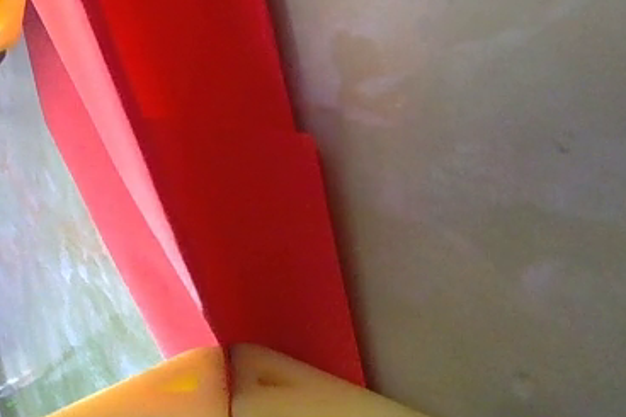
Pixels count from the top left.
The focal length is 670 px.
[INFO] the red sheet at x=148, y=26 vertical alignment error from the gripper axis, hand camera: 5 cm up
